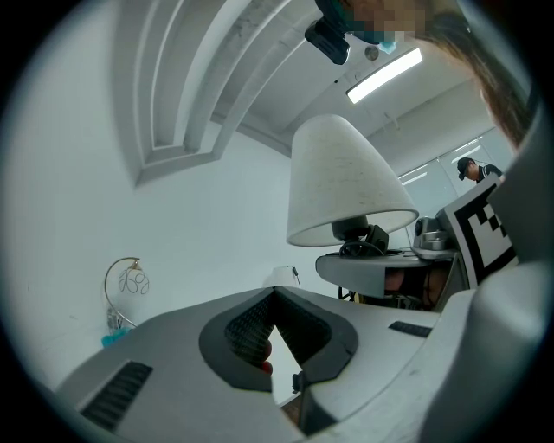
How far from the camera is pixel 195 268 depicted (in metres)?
0.67

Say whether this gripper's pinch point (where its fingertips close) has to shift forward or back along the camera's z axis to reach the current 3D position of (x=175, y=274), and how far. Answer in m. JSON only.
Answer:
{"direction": "forward", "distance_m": 0.476}

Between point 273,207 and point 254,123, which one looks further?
point 254,123

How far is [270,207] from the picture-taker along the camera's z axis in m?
1.21

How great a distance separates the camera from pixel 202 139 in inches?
37.57

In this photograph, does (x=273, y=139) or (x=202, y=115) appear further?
(x=273, y=139)

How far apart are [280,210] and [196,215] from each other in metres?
0.75

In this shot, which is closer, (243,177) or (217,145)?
(217,145)

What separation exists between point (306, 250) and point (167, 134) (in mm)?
1602

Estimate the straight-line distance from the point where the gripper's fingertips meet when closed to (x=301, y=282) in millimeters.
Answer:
1184

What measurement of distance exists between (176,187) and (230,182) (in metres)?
0.42

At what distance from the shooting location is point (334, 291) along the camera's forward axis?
144.4 centimetres

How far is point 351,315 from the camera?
60 millimetres

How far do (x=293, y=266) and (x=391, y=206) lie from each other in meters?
1.15

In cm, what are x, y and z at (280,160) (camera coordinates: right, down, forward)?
(3.2, -79.3, 157.7)

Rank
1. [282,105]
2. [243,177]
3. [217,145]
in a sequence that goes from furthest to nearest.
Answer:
[282,105] → [243,177] → [217,145]

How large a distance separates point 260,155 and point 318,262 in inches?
58.53

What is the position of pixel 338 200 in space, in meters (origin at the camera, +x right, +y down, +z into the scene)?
(0.047, -0.017, 0.094)

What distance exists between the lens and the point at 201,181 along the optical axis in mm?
853

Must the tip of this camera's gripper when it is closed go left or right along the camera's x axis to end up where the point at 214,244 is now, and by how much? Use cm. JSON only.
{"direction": "left", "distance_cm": 41.5}

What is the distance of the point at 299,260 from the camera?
4.016 feet

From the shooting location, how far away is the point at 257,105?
1.66 m

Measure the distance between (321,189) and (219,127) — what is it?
1.53m

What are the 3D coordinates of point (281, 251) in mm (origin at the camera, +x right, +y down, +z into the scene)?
(37, 254, 1123)

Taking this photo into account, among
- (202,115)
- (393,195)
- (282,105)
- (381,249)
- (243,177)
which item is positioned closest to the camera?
(393,195)

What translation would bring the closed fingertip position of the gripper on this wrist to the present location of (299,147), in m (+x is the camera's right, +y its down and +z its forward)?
(0.021, -0.149, 0.043)

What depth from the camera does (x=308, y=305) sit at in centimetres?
7.5
